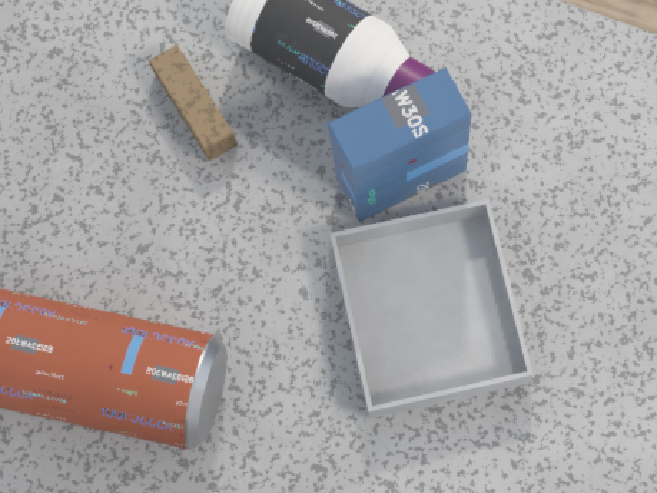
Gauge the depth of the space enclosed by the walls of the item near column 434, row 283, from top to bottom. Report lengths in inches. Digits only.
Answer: 0.7
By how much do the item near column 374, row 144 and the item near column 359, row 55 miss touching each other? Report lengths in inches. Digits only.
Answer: 0.2
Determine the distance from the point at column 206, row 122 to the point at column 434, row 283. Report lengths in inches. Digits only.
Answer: 5.3
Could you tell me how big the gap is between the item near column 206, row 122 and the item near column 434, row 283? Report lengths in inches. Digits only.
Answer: 2.8
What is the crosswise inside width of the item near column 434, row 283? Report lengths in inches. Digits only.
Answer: 2.9
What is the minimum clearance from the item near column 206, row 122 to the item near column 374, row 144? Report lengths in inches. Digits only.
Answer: 2.1
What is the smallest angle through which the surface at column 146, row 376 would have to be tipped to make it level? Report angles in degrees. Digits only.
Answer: 5
